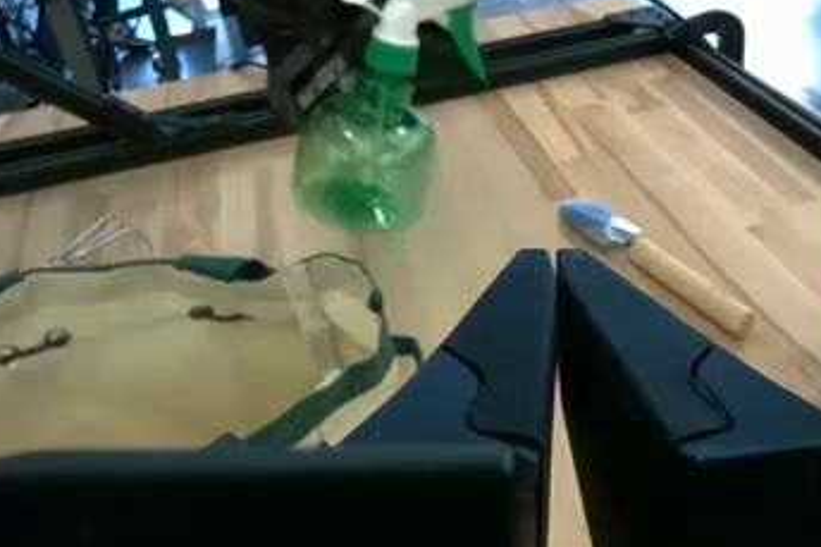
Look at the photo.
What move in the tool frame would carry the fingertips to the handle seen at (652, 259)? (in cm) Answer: In the end effector's own frame, reaching the handle seen at (652, 259) takes a move of 9 centimetres to the right, 18 centimetres down and 34 centimetres forward.
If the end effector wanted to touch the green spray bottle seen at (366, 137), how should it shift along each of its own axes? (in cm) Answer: It's 9 centimetres to the left, 10 centimetres down and 36 centimetres forward.
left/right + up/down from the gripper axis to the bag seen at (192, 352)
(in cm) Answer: To center the bag seen at (192, 352) on the tool axis, the gripper moves 13 centimetres to the left and 13 centimetres down.
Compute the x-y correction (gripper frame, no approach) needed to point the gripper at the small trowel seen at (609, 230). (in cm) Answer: To line the gripper up with the small trowel seen at (609, 230) in its own frame, it should move 7 centimetres to the right and 17 centimetres down.
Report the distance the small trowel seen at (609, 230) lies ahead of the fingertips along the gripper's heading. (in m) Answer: 0.38 metres from the fingertips.
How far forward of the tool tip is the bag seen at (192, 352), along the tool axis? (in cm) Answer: It's 17 centimetres.
